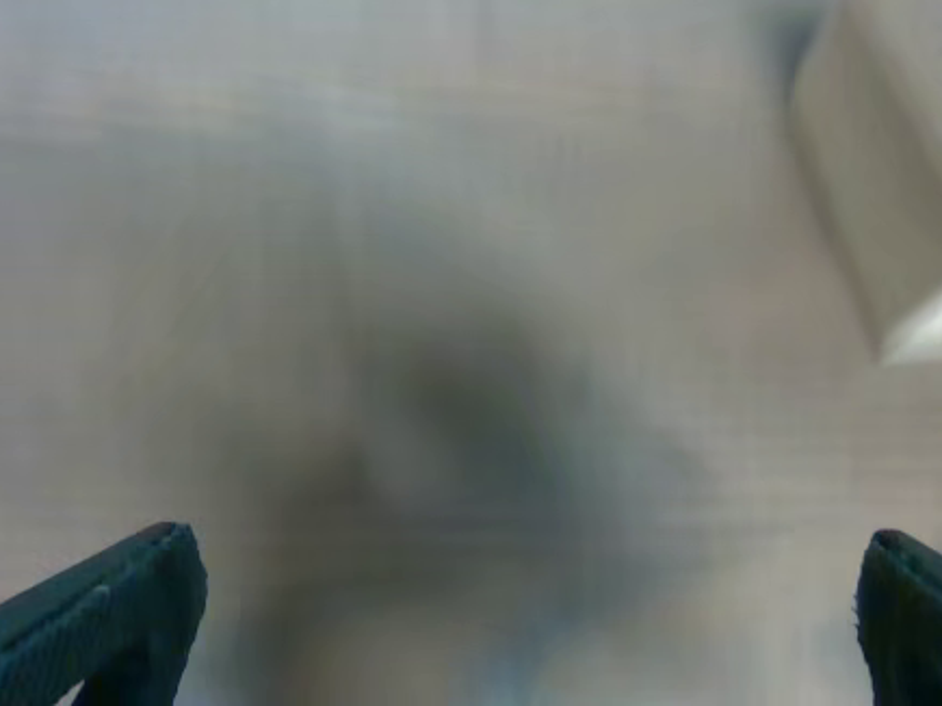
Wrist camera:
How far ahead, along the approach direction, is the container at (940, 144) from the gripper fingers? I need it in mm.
Something like 151 mm.

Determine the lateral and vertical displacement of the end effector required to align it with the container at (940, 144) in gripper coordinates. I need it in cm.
It's 13.2 cm right and 2.5 cm up in the gripper's frame.

